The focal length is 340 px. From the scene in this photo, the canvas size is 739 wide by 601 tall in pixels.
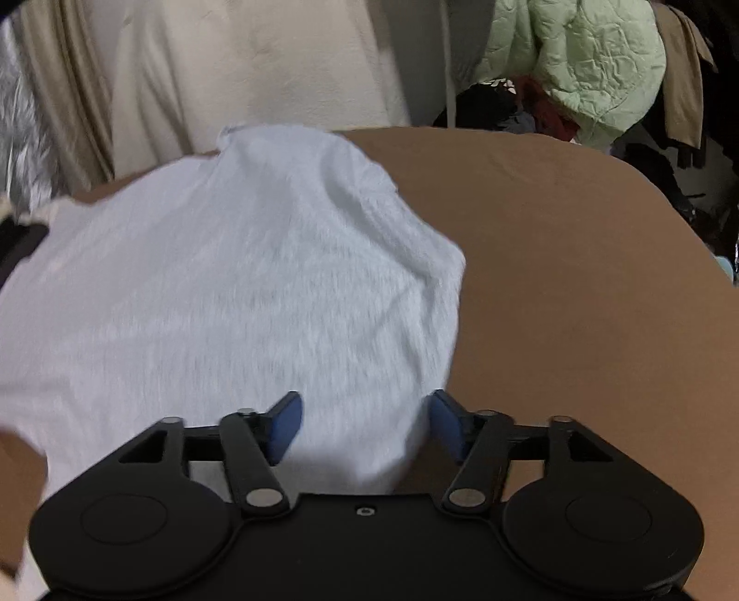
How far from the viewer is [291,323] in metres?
0.20

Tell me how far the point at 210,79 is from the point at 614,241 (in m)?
0.83

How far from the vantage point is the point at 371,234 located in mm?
239

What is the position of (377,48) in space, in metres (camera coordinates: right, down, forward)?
(0.030, -0.610, 0.583)

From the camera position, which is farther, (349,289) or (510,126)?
(510,126)

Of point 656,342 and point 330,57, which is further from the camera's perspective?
point 330,57

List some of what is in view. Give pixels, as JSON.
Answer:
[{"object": "pale green quilted garment", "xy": [578, 60]}]

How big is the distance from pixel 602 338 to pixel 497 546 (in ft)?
0.60

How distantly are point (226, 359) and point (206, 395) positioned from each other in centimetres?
2.4

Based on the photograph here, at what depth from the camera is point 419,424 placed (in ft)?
0.51

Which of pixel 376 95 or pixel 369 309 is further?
pixel 376 95

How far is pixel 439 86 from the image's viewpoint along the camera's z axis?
0.73m

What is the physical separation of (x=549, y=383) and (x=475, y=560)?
0.497ft

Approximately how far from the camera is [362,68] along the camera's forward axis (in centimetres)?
59.9

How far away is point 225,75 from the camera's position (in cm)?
58.4

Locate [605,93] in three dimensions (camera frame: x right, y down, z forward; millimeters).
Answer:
(600, -576, 549)

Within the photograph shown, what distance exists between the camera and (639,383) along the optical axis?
5.90 inches

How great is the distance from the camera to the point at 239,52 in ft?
1.83
